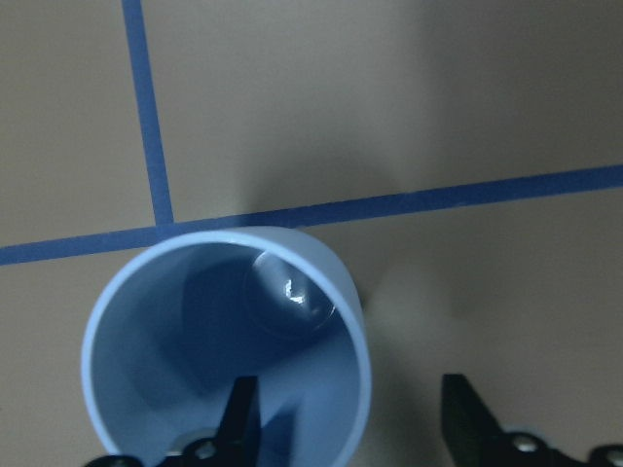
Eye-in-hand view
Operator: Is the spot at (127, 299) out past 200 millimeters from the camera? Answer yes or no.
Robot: no
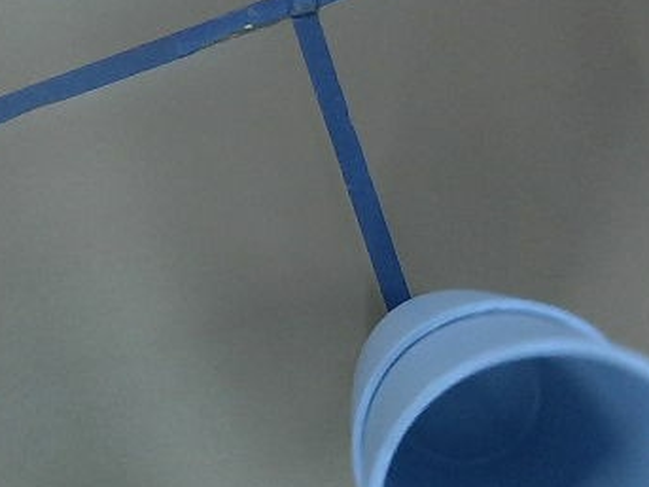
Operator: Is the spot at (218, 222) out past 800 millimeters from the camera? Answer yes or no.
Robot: no
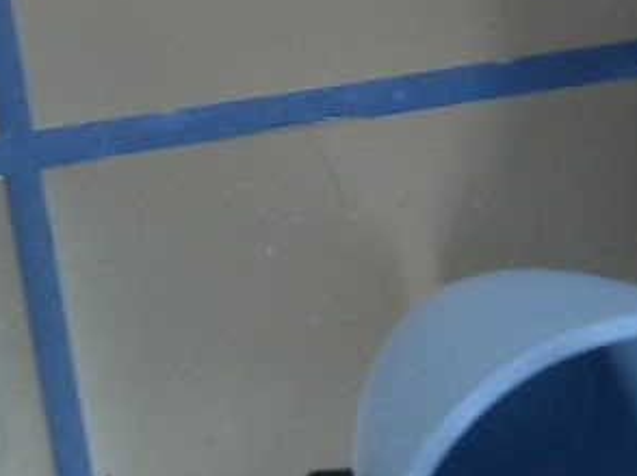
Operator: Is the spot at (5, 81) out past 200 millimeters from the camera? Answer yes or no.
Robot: yes
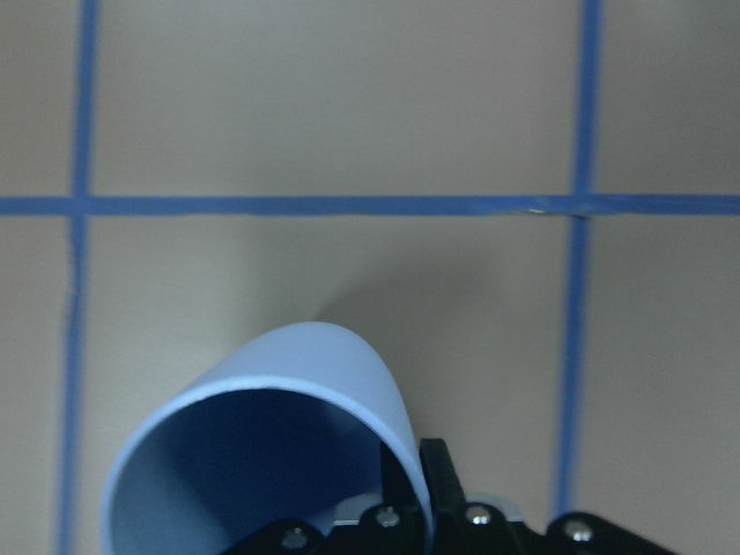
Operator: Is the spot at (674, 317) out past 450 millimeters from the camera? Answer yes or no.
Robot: no
